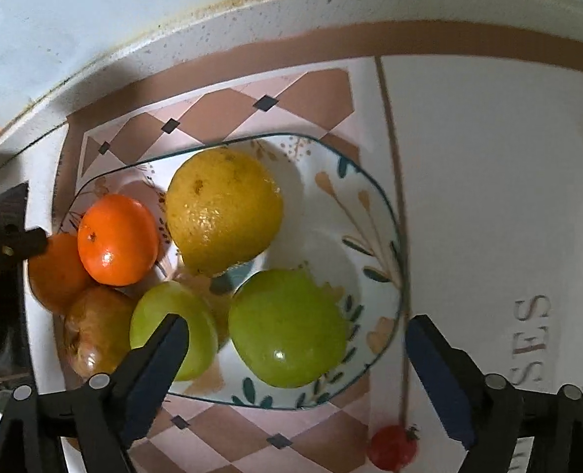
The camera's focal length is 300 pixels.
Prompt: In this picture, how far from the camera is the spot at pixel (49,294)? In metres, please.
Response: approx. 0.170 m

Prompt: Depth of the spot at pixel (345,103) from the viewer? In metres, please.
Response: approx. 0.190 m

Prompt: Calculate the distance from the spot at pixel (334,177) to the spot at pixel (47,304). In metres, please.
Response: approx. 0.224 m

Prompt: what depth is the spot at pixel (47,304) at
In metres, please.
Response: approx. 0.171 m

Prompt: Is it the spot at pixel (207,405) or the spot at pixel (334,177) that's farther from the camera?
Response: the spot at pixel (207,405)

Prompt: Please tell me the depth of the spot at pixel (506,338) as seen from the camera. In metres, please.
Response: approx. 0.151 m

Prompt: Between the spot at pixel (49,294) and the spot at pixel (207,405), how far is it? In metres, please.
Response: approx. 0.145 m

